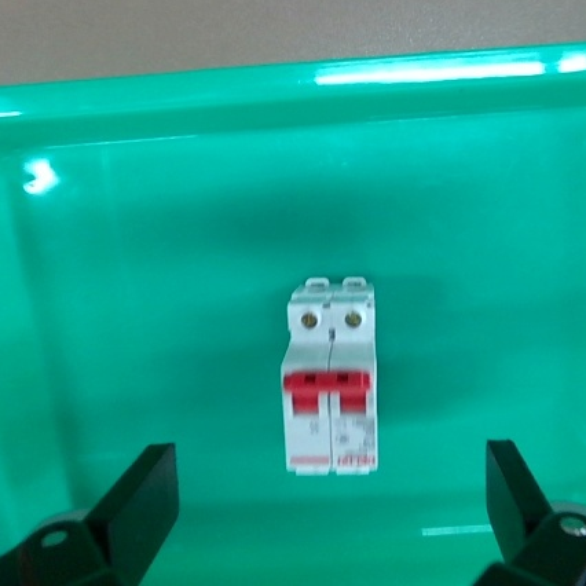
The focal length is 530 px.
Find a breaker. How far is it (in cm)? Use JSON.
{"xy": [328, 369], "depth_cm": 20.2}
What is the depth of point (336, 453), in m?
0.21
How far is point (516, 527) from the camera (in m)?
0.12
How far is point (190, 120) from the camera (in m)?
0.23
